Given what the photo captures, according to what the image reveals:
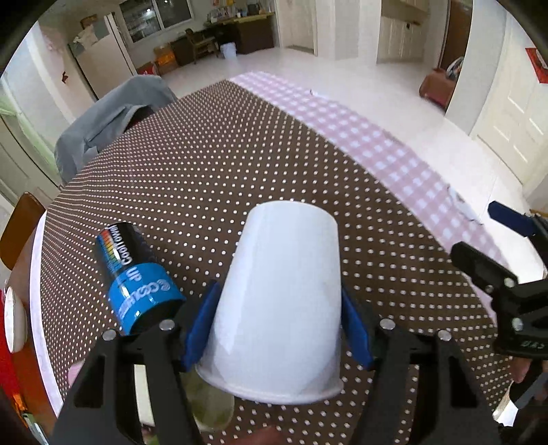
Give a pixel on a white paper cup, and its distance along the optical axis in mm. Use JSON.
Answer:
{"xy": [281, 301], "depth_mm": 81}

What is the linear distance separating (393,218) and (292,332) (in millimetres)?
181

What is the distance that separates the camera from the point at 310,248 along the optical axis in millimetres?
97

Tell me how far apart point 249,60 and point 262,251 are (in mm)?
3390

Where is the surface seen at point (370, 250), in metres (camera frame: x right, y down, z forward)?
(0.091, 0.020, 0.188)

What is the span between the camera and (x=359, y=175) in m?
0.23

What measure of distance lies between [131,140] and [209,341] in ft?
1.49

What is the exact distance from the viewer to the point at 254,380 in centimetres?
6.3

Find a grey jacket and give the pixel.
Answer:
(110,116)

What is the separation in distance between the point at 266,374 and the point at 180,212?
21.5 centimetres

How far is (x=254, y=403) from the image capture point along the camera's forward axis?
0.442ft

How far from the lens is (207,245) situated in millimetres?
209

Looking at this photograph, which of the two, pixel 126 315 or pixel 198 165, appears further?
pixel 198 165

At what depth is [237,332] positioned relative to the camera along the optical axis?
77 millimetres

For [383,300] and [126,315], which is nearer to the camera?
[126,315]

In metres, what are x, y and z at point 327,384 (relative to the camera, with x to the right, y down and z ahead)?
(0.022, 0.064, 0.067)

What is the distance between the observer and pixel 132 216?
24.2 centimetres

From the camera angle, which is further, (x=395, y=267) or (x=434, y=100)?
(x=434, y=100)

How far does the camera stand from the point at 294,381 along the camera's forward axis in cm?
6.3

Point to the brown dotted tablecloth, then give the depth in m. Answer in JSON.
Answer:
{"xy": [240, 171], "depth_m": 0.251}
